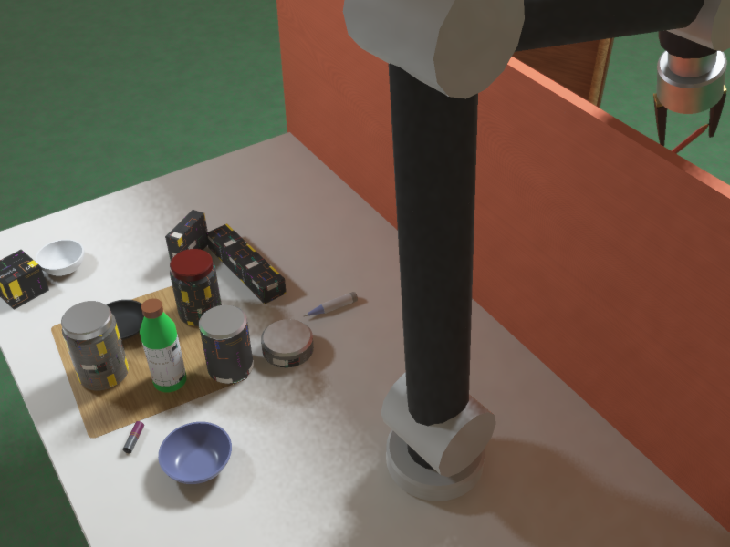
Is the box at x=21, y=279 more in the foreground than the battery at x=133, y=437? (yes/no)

no

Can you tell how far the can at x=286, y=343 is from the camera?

The depth is 1.35 m.

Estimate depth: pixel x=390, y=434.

Around 1.21 m.

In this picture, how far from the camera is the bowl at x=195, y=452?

I'd say 1.23 m.

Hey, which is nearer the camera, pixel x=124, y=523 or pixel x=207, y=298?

pixel x=124, y=523

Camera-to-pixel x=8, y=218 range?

Somewhere near 2.96 m.

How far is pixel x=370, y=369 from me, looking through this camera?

About 1.35 m.

